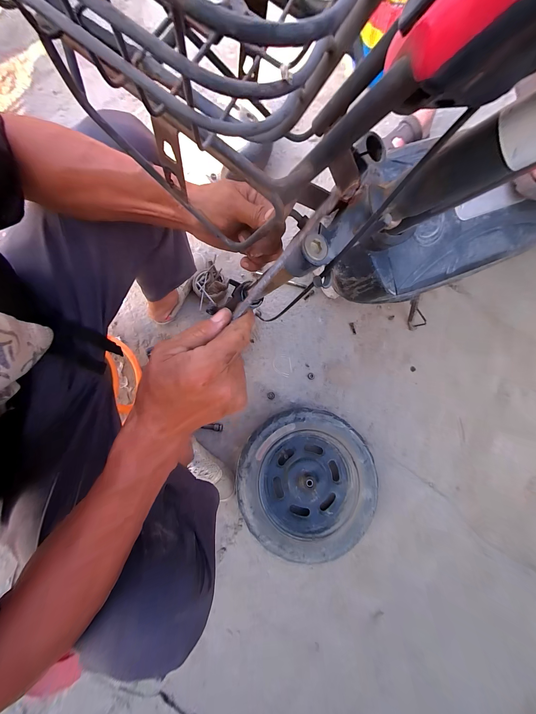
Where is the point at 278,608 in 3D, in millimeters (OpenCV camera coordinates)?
(27, 653, 604)

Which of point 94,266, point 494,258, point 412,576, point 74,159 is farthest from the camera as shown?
point 412,576

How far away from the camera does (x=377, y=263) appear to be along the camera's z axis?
0.440 meters

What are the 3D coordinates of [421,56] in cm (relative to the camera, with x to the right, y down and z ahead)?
(6.8, -13.4, 10.4)

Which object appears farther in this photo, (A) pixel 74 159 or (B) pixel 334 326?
(B) pixel 334 326

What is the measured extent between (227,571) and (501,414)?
947 mm

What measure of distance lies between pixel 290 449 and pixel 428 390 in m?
0.482

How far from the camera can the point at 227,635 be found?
1.892 ft

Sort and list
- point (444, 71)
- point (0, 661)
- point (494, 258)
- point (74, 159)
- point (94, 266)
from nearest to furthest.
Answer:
1. point (444, 71)
2. point (0, 661)
3. point (74, 159)
4. point (94, 266)
5. point (494, 258)

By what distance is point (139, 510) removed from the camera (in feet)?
0.704

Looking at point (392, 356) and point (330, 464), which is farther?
point (392, 356)

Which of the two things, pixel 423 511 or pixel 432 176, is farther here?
pixel 423 511

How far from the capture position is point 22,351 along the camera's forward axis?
0.261 meters

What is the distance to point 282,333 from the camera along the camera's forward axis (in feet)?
2.613

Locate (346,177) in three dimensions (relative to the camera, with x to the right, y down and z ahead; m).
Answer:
(0.082, -0.188, 0.244)

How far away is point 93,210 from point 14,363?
0.692 feet

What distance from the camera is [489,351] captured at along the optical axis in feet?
2.535

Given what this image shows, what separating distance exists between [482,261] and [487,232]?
0.057 metres

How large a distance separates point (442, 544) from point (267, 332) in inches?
30.98

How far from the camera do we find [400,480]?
700mm

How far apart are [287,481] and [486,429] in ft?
2.125

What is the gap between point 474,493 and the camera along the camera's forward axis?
2.255 feet

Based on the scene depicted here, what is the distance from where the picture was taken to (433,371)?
757 millimetres
